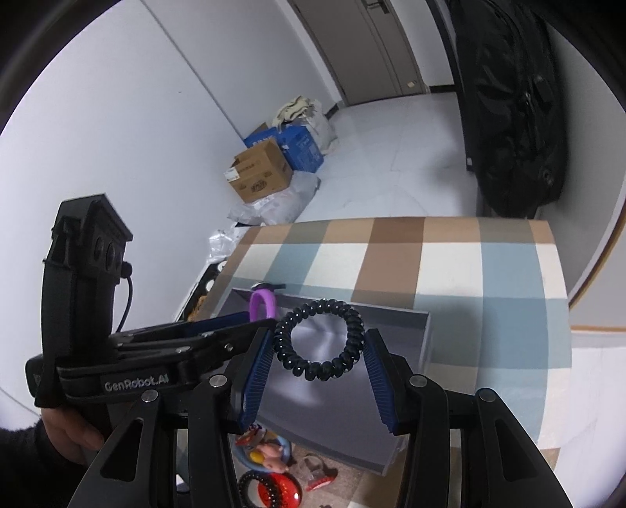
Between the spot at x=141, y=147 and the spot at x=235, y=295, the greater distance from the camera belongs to the spot at x=141, y=147.
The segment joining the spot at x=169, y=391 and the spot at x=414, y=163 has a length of 122.9 cm.
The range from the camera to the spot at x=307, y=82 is 163.0 cm.
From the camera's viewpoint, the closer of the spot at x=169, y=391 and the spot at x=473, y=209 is the spot at x=169, y=391.
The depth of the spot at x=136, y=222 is 76.3 cm.
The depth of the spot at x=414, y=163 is 102.6 cm.
